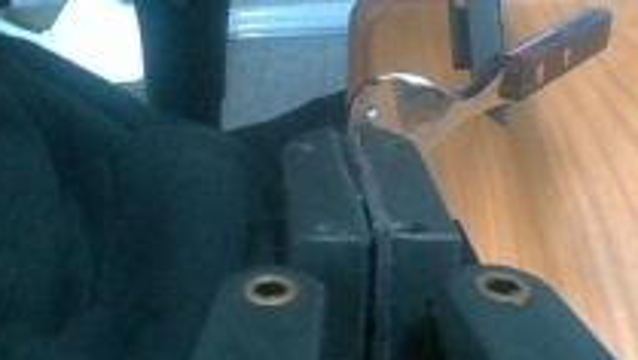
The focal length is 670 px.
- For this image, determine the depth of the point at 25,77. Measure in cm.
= 29.7
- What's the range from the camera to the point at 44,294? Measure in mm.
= 240
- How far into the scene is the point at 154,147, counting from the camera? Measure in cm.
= 28.8
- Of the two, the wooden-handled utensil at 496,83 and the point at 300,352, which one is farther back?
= wooden-handled utensil at 496,83
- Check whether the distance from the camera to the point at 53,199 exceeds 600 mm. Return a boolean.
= False
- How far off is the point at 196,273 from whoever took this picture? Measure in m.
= 0.239
